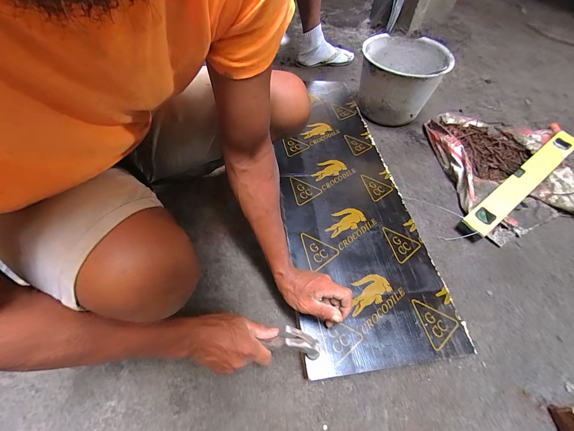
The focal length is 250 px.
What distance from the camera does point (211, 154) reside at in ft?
1.582

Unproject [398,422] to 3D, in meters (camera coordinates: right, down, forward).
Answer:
(0.189, 0.352, 0.432)

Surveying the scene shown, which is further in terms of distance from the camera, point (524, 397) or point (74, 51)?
point (524, 397)

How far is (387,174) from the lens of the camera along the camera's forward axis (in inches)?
27.91

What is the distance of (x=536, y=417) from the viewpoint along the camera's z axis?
0.442 meters

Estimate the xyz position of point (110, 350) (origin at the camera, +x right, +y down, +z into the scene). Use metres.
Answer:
(-0.199, 0.151, 0.286)

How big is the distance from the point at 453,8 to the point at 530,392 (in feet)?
5.245

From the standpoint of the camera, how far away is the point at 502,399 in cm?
45.6

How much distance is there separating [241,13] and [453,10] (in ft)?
5.090

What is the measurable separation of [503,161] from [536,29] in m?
0.979

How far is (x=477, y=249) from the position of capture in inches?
24.35

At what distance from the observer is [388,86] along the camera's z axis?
2.451 ft

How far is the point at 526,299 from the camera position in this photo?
55.3 cm

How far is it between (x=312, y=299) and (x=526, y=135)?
861 mm

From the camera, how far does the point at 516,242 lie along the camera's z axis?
627 mm

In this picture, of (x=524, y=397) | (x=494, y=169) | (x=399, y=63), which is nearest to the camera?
(x=524, y=397)

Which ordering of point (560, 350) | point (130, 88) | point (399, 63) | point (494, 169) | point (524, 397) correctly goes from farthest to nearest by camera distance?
point (399, 63)
point (494, 169)
point (560, 350)
point (524, 397)
point (130, 88)

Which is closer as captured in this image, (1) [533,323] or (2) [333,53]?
(1) [533,323]

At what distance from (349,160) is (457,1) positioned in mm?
1236

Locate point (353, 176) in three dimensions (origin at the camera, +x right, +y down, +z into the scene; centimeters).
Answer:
(18.1, -10.8, 69.4)

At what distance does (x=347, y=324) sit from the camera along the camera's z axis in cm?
47.6

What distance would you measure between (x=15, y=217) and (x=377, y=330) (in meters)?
0.542
